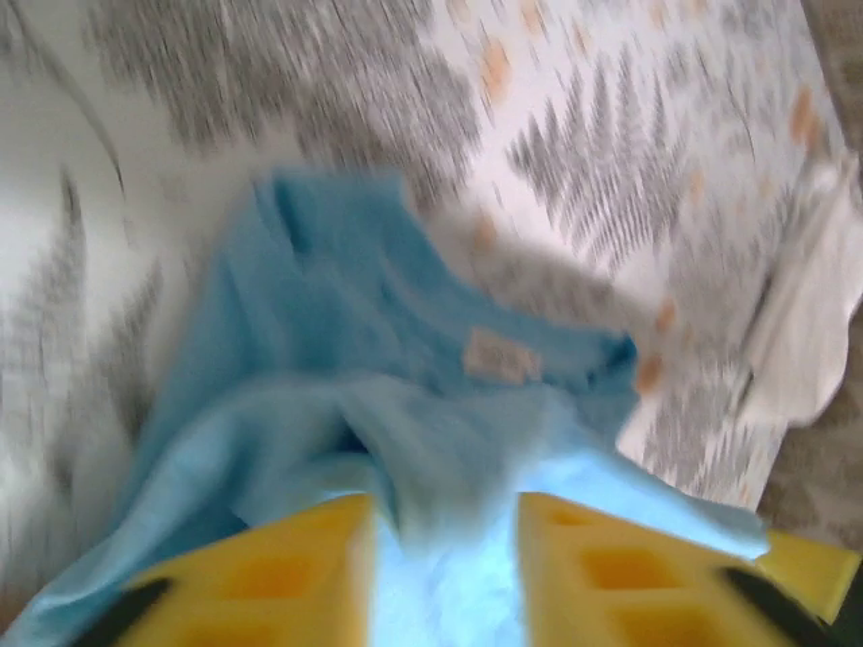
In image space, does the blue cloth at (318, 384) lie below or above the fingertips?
The blue cloth at (318, 384) appears above the fingertips in the photo.
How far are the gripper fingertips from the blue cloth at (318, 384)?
6.0 cm from the fingertips.
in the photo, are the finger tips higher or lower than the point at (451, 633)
In the photo, the finger tips appear higher than the point at (451, 633).
